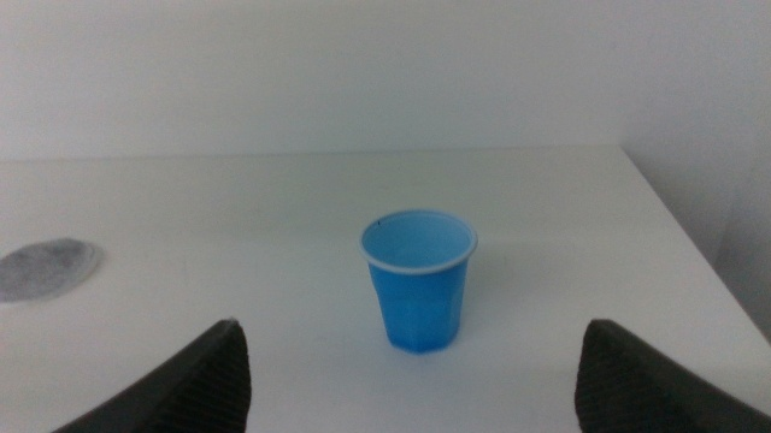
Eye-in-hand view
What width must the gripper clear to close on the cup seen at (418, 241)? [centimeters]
About 5.9cm
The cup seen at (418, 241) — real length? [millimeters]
About 89mm
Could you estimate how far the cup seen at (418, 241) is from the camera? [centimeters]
About 35.4cm
